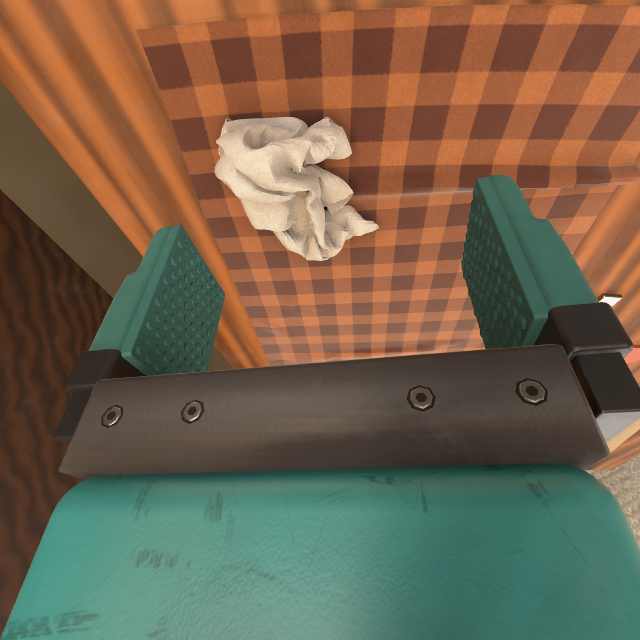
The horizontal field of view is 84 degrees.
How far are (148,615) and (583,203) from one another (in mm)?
437

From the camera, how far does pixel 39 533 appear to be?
424 mm

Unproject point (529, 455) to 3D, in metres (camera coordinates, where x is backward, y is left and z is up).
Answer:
(-0.054, -0.032, -0.020)

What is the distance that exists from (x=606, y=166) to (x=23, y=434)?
0.66m

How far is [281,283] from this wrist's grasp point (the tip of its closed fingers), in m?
0.33

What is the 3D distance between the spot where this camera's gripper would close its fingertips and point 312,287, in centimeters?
32.8

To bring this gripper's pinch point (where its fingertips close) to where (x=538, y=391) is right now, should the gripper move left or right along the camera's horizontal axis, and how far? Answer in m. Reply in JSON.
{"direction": "right", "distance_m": 0.033}

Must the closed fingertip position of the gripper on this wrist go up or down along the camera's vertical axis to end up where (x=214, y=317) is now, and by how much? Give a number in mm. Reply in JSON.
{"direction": "down", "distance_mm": 26}

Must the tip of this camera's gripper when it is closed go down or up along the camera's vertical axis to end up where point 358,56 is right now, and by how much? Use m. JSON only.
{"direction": "up", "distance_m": 0.161}

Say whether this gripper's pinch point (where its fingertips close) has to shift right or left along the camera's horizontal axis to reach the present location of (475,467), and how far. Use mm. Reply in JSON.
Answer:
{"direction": "right", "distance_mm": 21}

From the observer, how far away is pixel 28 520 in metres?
0.41

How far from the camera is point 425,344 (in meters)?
0.56

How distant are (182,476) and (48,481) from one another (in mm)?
519

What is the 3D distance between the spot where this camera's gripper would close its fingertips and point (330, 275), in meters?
0.31

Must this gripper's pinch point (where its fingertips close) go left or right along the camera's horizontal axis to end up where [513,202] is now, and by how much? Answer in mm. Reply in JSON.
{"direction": "right", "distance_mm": 49}

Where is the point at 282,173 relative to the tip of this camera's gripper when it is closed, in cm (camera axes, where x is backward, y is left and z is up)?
(-13.8, 3.1, 8.3)

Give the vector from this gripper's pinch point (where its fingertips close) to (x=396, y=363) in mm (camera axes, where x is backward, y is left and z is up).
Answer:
(62, -11, -35)

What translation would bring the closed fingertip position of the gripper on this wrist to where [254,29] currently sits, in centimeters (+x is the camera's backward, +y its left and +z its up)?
(-11.3, 4.8, 17.1)

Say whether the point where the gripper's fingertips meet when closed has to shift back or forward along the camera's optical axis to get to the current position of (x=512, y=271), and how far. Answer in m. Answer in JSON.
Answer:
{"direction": "back", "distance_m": 0.044}

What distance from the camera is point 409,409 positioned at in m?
0.06
